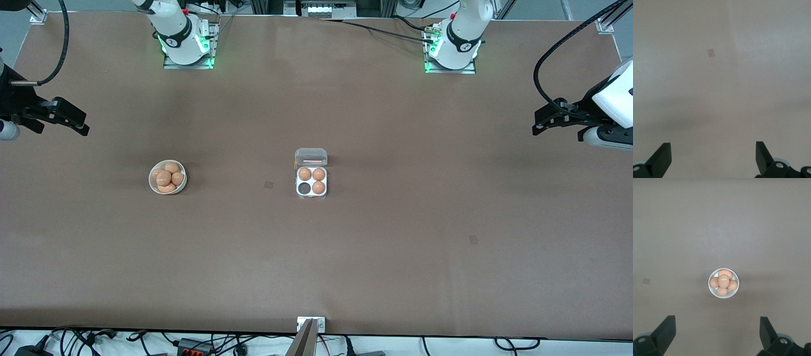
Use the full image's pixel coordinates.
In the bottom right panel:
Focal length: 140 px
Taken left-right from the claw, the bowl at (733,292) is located 3.4 centimeters right.
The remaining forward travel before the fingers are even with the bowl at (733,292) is 39.7 centimeters.
